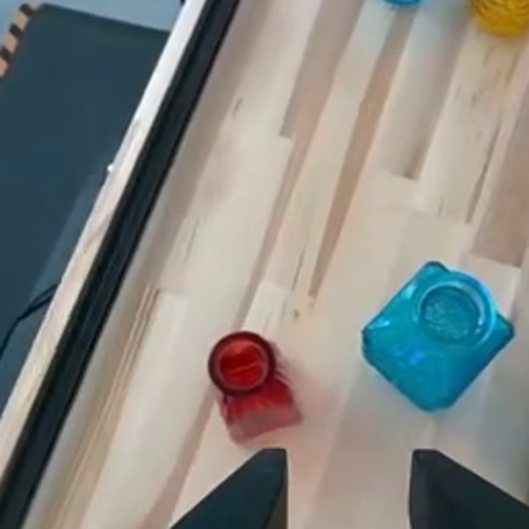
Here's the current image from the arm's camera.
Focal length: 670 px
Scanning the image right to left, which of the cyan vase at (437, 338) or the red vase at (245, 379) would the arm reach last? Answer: the red vase
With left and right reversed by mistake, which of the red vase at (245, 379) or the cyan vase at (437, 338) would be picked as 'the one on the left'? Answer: the cyan vase
